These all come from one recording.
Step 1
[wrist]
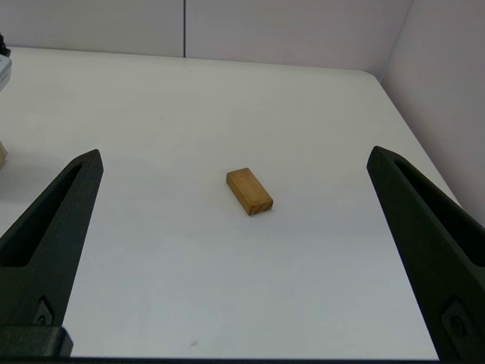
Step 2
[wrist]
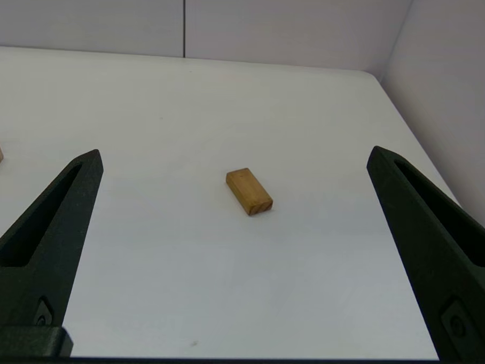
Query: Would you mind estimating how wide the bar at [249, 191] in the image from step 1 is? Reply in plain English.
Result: Roughly 31 millimetres.
